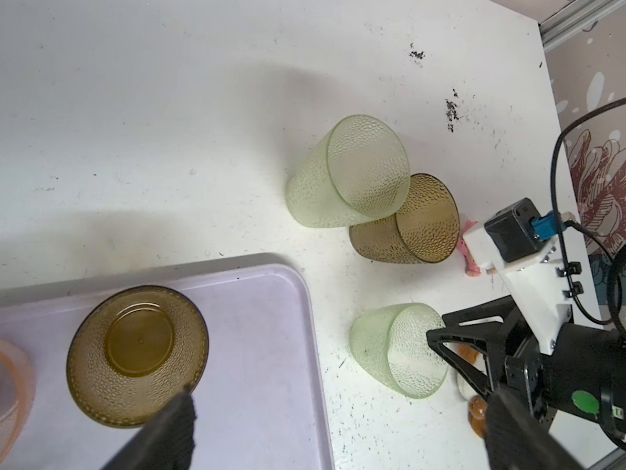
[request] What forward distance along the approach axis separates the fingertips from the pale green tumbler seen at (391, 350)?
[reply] Along the tool axis, the pale green tumbler seen at (391, 350) sits beyond the tool tip by 15.1 cm.
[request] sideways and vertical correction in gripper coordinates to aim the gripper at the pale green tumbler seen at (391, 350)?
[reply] The in-plane displacement from the gripper axis to the pale green tumbler seen at (391, 350) amounts to 4.6 cm right and 14.4 cm down.
